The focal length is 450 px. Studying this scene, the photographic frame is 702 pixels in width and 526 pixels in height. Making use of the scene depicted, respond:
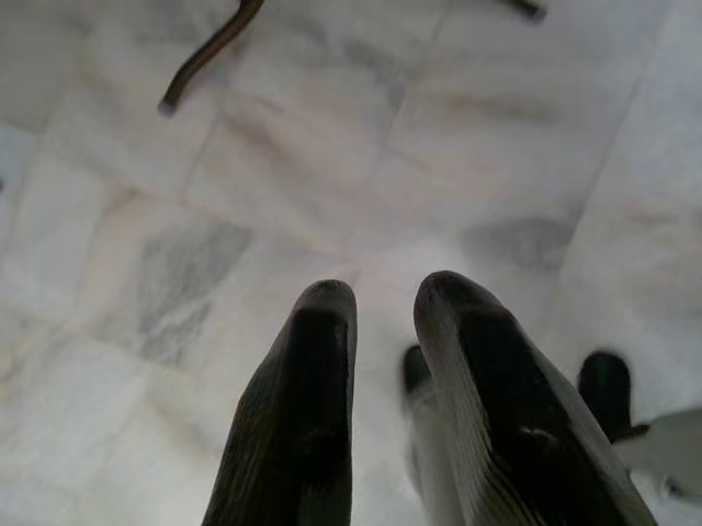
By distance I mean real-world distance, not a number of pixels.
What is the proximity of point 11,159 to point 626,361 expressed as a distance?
1.11 metres

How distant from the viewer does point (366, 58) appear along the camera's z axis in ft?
2.42

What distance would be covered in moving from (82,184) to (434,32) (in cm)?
67.0

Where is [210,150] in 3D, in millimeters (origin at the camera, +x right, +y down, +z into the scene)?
(-243, -189, 740)

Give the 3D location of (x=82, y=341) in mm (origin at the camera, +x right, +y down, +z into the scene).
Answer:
(-438, 126, 708)

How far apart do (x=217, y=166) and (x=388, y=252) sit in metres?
0.32

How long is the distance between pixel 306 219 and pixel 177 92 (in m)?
0.31

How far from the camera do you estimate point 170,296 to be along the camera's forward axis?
0.70 m

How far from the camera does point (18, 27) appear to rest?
84.9cm

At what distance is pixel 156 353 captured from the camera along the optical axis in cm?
69.4

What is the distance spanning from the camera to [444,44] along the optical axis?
742 mm

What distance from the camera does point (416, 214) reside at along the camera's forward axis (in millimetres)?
690

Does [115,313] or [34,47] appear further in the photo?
[34,47]

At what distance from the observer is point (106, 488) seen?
0.68 metres

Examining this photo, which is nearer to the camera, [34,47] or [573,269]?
[573,269]

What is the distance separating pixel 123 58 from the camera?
82.4 cm

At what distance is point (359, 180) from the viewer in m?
0.70

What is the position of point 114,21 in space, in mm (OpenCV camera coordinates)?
(-457, -461, 835)

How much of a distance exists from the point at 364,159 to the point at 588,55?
42.4 centimetres

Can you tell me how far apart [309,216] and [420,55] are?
12.99 inches

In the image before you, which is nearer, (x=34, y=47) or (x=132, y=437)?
(x=132, y=437)
